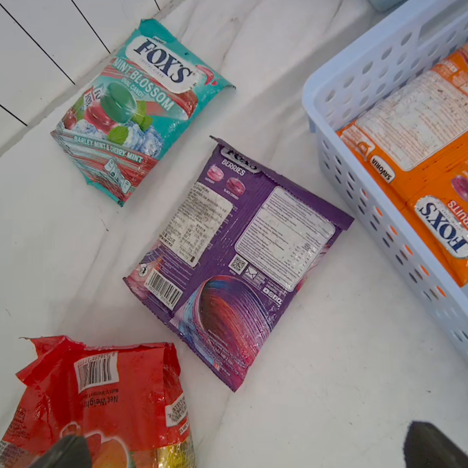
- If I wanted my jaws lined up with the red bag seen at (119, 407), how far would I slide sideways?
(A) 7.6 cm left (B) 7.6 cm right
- A
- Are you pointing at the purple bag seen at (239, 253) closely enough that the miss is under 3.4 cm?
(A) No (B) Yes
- B
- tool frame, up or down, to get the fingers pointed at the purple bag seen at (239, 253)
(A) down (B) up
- A
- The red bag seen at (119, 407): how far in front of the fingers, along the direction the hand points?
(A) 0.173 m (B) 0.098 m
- B
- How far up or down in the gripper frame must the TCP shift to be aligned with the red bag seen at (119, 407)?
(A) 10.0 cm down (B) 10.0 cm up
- A
